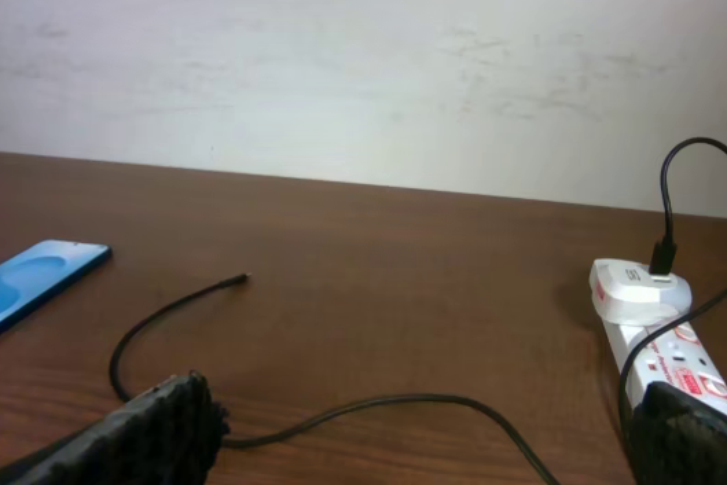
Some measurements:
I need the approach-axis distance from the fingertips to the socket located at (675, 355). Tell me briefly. I'd say 18.8 cm.
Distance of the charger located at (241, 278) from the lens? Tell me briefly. Close to 41.8 cm.
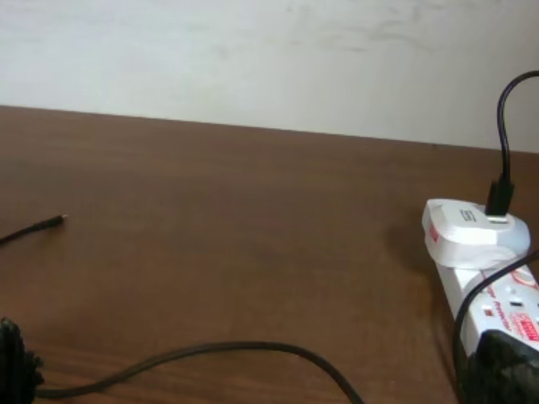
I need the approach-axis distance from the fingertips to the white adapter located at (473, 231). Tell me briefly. I'd say 22.5 cm.
